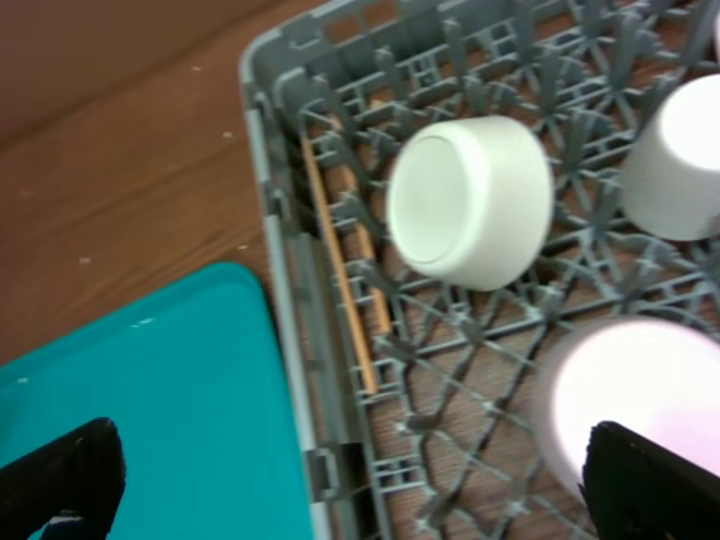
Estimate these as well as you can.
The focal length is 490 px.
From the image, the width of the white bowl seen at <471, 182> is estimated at 4.2 inches.
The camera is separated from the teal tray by 17.9 inches.
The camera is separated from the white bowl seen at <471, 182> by 10.9 inches.
